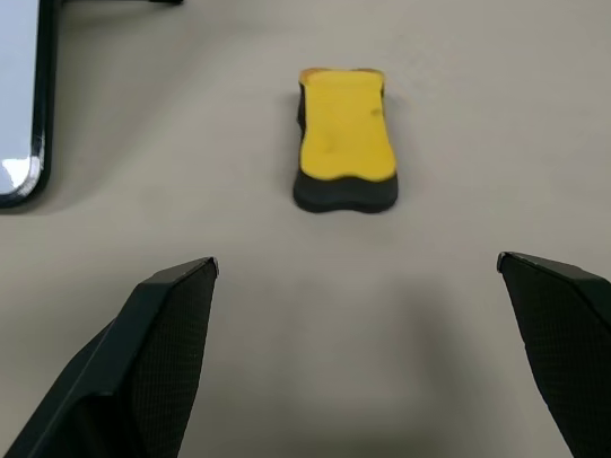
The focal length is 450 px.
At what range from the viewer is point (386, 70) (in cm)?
21.2

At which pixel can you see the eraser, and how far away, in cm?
(343, 141), 16.8 cm

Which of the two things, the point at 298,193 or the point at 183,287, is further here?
the point at 298,193

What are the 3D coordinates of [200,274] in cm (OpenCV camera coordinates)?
(-2.2, 1.0, 9.3)

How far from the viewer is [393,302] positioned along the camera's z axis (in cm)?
14.3

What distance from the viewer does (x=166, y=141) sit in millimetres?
184

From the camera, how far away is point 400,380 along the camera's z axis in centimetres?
12.7

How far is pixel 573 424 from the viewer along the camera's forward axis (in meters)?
0.07

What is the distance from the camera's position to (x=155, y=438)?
0.07 m

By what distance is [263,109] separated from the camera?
0.20 meters

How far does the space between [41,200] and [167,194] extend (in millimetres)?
48

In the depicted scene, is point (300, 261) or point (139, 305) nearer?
point (139, 305)

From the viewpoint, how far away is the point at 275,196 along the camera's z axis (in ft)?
0.56

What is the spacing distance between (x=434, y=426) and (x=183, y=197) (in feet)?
0.38

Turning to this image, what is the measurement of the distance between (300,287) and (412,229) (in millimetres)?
47

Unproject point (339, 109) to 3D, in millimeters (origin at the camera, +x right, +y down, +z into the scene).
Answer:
(13, -47, 175)

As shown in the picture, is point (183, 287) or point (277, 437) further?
point (277, 437)
